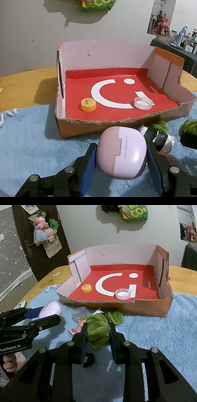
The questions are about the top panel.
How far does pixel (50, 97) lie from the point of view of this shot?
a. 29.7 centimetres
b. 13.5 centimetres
a
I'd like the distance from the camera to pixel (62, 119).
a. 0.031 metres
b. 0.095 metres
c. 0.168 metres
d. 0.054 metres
c
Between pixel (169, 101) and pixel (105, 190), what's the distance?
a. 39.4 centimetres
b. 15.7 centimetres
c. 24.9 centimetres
c
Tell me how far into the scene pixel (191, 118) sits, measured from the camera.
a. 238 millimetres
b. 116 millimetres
a
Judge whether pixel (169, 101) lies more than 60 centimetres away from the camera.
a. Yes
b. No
b
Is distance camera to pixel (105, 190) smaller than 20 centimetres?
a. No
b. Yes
b
